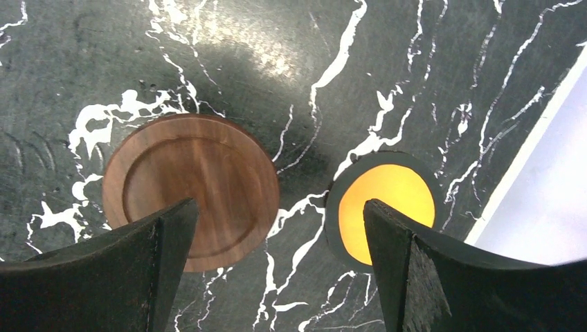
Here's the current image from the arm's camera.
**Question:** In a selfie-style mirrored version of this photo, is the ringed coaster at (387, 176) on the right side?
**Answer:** No

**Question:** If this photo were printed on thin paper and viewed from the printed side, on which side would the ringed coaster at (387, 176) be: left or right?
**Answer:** Right

